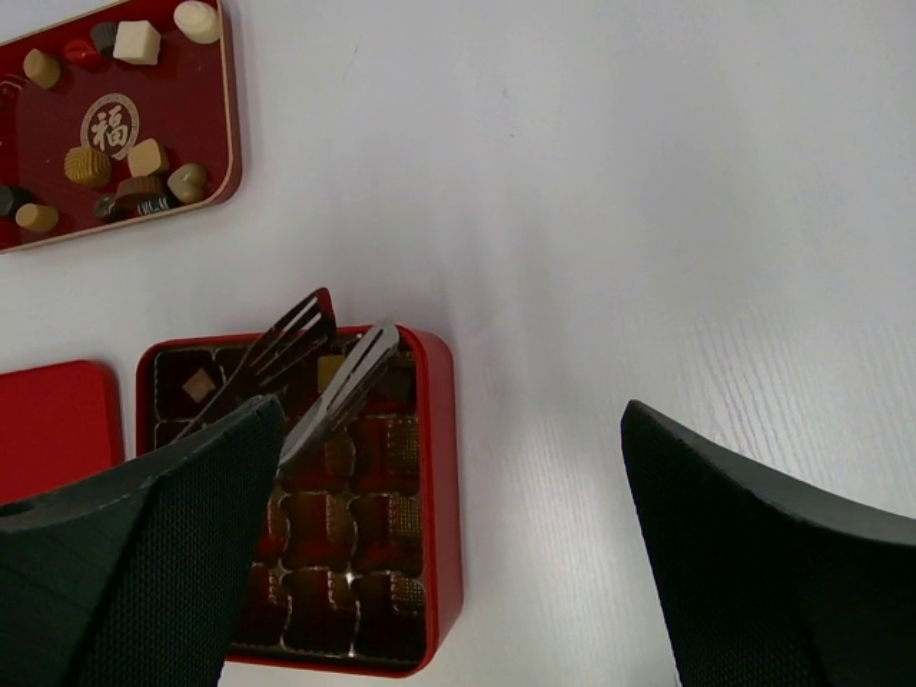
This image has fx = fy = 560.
L/R of the tan ridged chocolate @ (88, 165) w.r.t. gripper: left
required lateral move for the lid @ (59, 408): left
end effector approach distance the tan ridged chocolate @ (88, 165) (centimetres): 28
left/right shift for the red tray @ (179, 103) (centimetres): left by 20
